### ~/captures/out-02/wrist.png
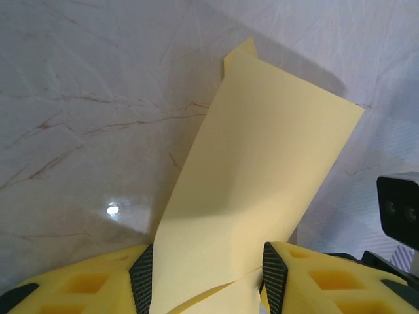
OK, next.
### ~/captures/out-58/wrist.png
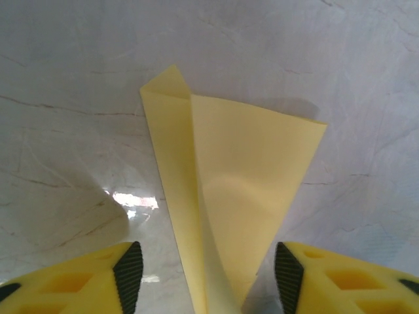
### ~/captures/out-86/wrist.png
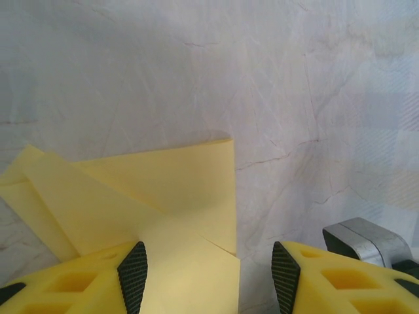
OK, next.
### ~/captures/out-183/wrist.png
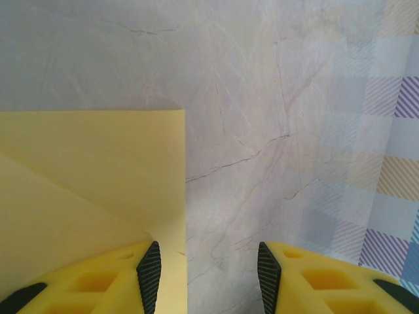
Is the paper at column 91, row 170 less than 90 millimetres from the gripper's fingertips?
Yes.
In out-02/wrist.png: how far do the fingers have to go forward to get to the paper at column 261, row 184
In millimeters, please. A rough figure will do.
31
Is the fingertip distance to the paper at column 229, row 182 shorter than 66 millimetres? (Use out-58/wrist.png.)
Yes.
